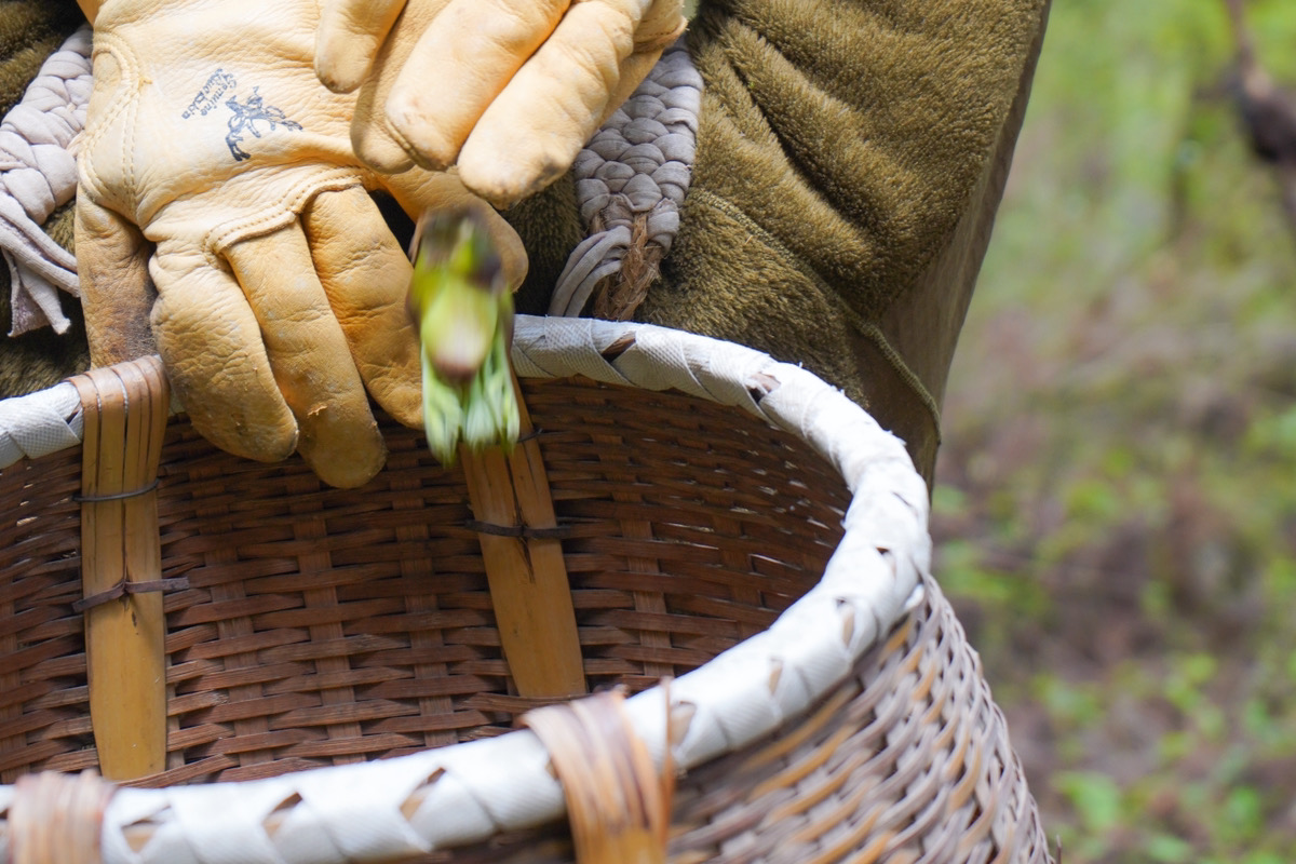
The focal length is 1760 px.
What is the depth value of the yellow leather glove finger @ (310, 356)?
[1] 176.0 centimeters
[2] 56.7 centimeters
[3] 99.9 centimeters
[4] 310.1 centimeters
[2]
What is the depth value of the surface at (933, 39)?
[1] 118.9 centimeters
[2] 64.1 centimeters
[2]
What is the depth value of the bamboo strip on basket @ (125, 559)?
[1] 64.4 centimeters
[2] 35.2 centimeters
[1]
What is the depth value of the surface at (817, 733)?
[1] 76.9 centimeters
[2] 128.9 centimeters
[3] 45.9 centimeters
[3]
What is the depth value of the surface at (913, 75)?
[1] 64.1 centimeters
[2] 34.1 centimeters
[1]
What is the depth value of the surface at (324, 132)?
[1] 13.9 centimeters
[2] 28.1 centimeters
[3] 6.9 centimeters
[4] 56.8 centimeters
[4]
